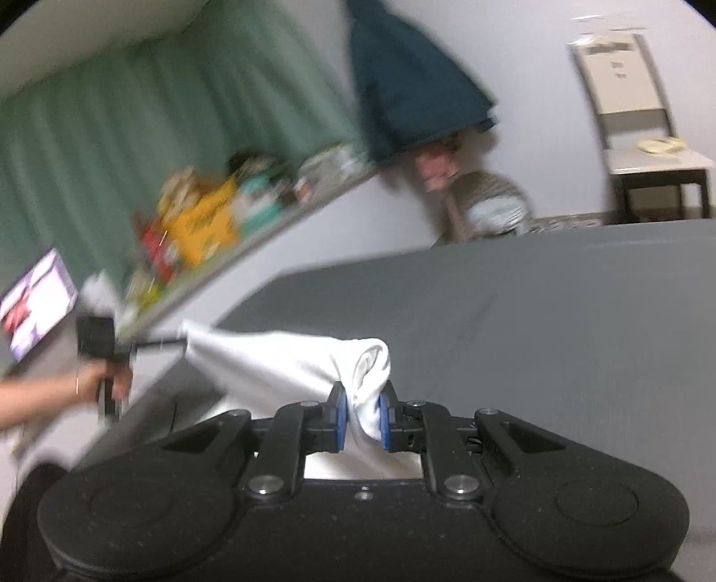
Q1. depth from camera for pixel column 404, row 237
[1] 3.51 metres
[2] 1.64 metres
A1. 2

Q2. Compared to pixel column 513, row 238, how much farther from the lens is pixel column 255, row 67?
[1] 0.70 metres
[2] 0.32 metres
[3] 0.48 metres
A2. 1

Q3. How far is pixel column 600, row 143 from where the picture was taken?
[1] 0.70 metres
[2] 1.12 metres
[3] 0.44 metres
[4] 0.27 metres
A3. 2

